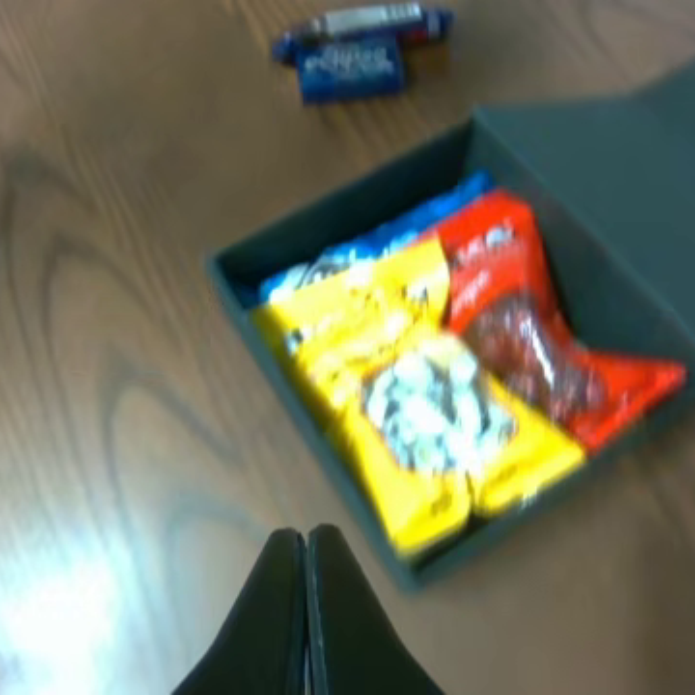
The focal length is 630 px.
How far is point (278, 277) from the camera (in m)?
0.375
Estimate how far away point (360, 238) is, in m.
0.393
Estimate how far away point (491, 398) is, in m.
0.310
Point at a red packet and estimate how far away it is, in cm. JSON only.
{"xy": [593, 387], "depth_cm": 30.8}
